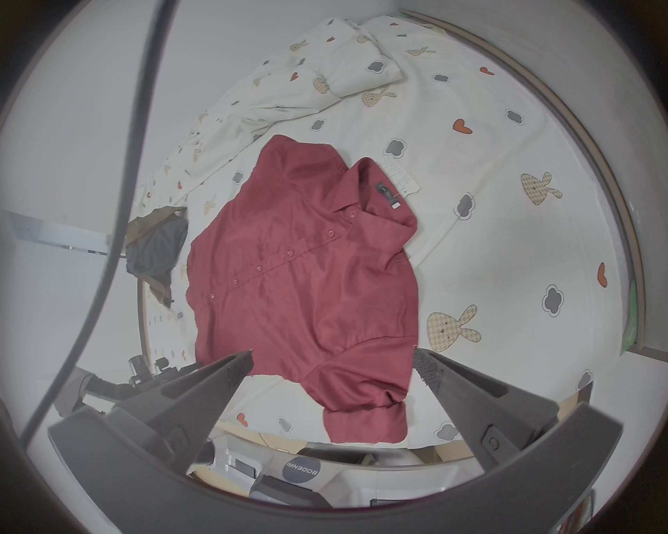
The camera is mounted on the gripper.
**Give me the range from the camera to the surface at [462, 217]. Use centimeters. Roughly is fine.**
24 centimeters

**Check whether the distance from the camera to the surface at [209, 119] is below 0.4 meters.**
no

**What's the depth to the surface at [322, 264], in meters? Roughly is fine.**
0.32 meters

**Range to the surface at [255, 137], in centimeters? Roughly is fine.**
48 centimeters

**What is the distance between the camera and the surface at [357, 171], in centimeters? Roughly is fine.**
27 centimeters

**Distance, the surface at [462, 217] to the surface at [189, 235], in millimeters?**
845 millimeters

